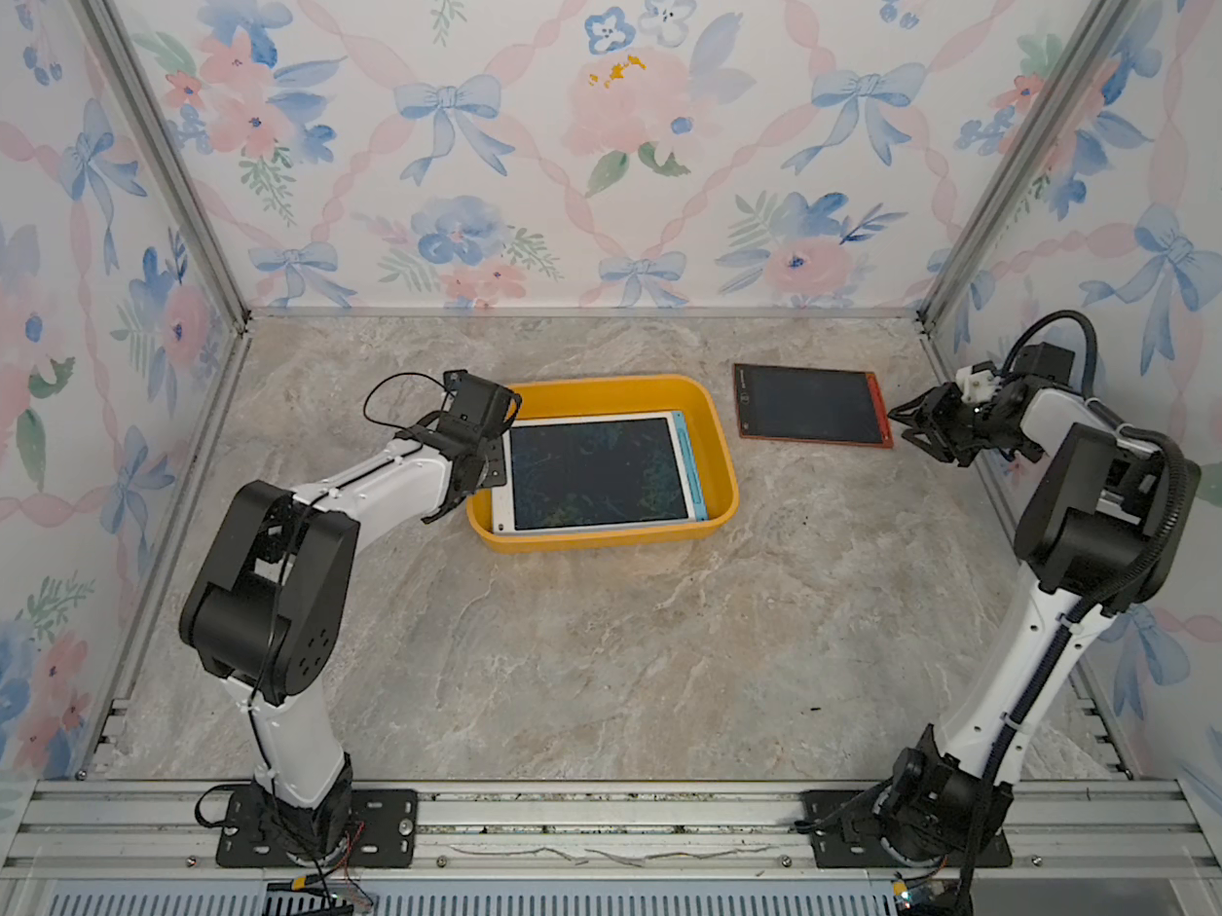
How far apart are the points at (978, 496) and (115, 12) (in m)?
1.277
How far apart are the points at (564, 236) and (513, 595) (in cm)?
55.9
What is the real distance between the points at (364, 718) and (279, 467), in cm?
37.8
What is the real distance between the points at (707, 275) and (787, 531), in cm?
45.1
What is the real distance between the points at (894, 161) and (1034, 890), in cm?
89.4
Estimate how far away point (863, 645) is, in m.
0.884
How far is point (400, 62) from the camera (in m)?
0.938
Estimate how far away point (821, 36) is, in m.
0.914
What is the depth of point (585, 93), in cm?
97.2
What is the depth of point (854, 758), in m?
0.806
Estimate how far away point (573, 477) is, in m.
0.998
